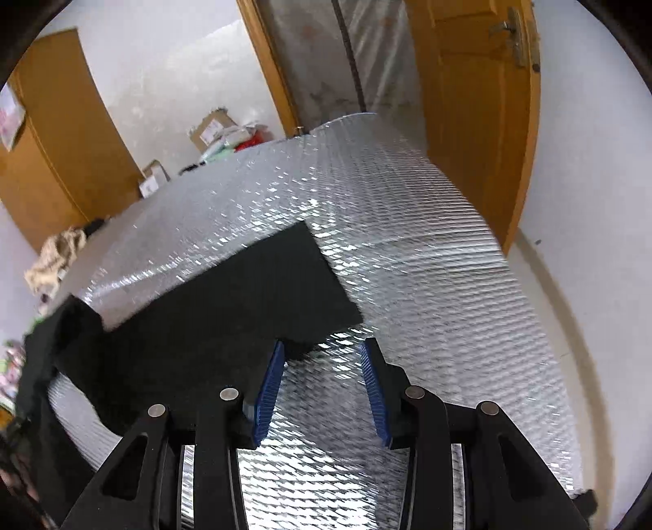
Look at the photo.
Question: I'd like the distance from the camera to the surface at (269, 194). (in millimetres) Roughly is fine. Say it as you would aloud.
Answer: Three hundred three millimetres

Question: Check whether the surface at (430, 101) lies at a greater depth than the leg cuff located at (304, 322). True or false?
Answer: True

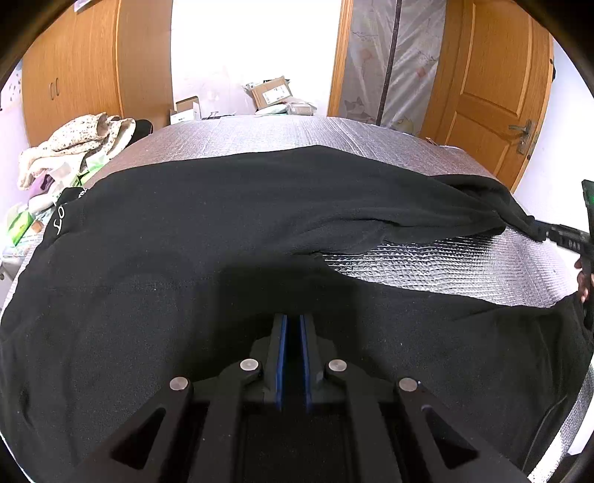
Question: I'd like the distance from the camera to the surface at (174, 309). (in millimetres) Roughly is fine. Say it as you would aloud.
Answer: One hundred twenty millimetres

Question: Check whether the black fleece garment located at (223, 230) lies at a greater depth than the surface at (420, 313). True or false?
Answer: True

